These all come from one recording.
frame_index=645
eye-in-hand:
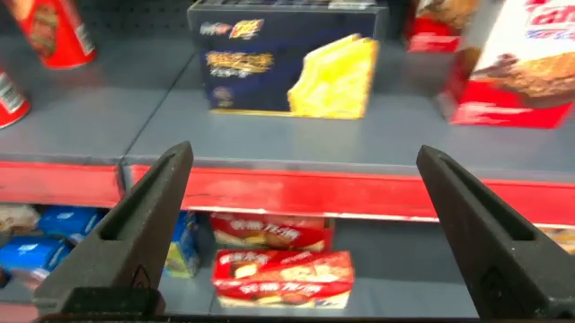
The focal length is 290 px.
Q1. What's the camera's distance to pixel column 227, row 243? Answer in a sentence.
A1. Pixel column 227, row 243 is at a depth of 66.3 centimeters.

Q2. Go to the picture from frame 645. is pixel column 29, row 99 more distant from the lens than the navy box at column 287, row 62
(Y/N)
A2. Y.

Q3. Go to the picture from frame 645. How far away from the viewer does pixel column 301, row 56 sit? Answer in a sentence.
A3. Pixel column 301, row 56 lies at roughly 26.9 centimeters from the camera.

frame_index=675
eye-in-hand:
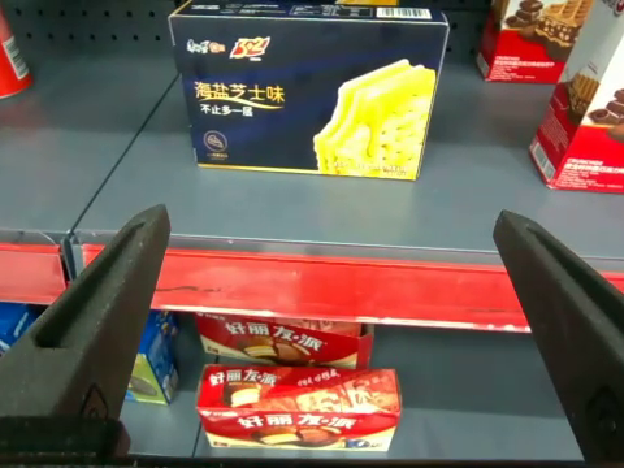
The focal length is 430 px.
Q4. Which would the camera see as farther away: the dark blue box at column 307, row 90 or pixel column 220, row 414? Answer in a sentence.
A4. Between the dark blue box at column 307, row 90 and pixel column 220, row 414, the more distant from the lens is pixel column 220, row 414.

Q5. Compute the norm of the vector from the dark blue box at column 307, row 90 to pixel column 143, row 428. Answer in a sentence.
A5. The Euclidean distance from the dark blue box at column 307, row 90 to pixel column 143, row 428 measures 53.8 centimeters.

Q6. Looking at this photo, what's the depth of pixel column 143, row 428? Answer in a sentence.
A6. In camera coordinates, pixel column 143, row 428 has a depth of 59.1 centimeters.

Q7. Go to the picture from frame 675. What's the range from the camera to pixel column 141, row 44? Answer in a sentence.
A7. The distance from the camera to pixel column 141, row 44 is 46.4 centimeters.

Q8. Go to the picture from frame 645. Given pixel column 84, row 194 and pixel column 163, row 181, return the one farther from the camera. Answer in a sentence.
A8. Out of pixel column 84, row 194 and pixel column 163, row 181, the one further from the camera is pixel column 84, row 194.

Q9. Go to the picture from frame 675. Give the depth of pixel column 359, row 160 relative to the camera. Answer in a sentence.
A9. Pixel column 359, row 160 lies at roughly 30.3 centimeters from the camera.

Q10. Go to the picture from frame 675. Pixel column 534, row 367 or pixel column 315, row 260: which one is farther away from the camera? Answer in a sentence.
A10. Of pixel column 534, row 367 and pixel column 315, row 260, the camera is farther from pixel column 534, row 367.

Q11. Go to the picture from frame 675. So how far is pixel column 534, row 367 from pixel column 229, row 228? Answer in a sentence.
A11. The estimated distance from pixel column 229, row 228 to pixel column 534, row 367 is 58.3 centimeters.

